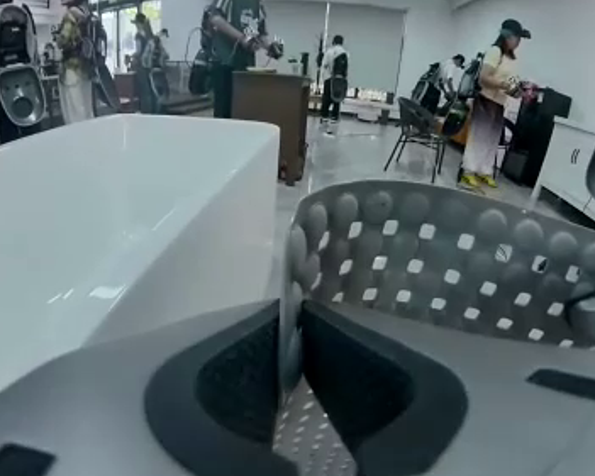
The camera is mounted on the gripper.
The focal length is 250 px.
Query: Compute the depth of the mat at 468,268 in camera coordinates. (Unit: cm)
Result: Approximately 15.7 cm.
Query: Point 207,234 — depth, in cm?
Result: About 35.3 cm.
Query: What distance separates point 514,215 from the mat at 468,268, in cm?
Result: Just about 4.7 cm.
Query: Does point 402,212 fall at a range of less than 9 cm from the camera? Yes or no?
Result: no
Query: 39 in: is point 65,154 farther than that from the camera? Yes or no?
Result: no
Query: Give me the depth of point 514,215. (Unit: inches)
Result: Looks like 5.6 in.
